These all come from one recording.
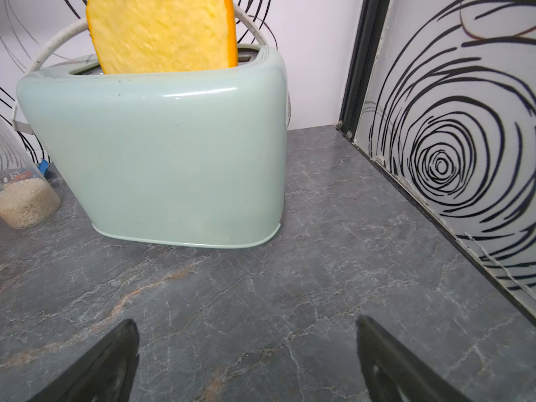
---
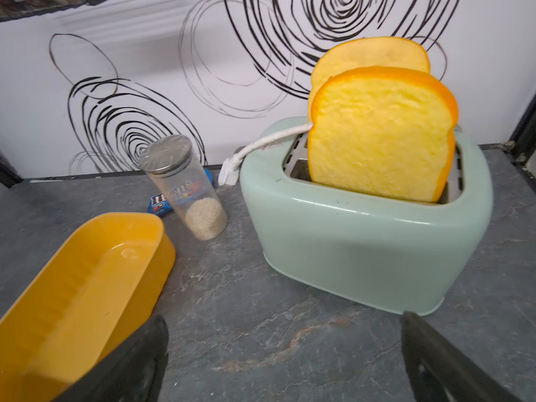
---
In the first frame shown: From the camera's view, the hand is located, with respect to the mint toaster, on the right.
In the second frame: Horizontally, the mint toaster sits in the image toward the right.
